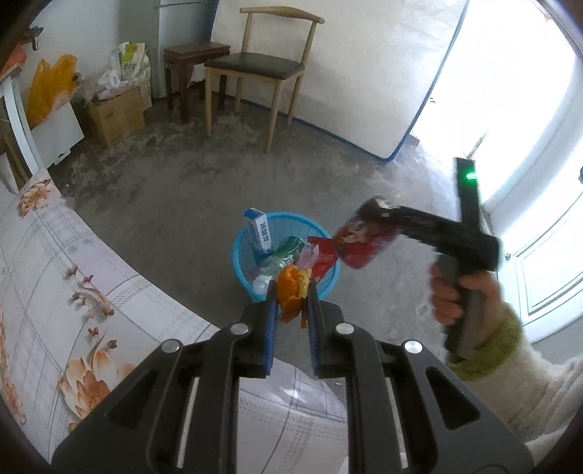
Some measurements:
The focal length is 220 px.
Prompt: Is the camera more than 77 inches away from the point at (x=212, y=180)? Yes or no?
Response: No.

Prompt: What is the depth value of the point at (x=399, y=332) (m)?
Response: That's 0.677 meters.

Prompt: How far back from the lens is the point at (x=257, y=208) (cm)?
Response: Roughly 85.2 centimeters from the viewpoint.

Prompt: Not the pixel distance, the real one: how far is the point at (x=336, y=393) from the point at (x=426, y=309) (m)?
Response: approx 0.492 meters

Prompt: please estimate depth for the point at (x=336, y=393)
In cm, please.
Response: Roughly 53.5 centimeters.

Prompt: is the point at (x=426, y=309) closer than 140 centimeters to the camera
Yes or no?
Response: Yes.

